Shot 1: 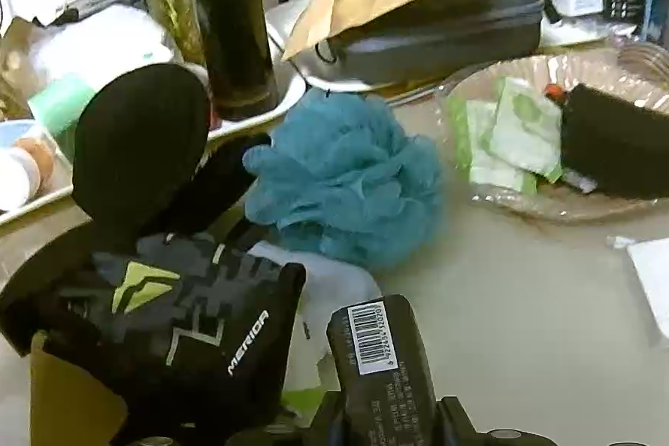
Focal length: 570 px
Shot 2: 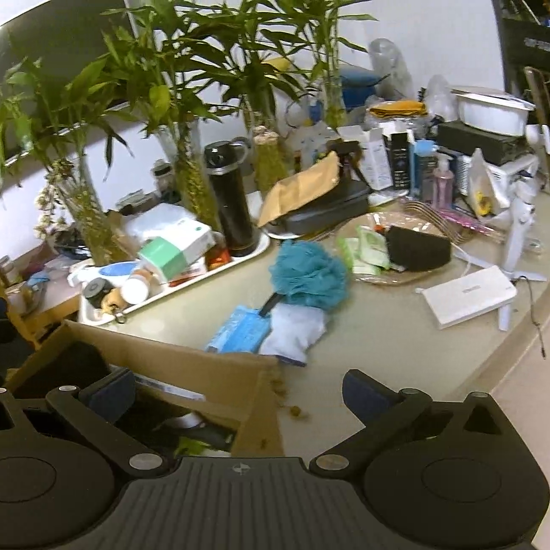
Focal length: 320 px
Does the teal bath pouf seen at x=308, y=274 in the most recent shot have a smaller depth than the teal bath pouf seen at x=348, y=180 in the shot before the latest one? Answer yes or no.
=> no
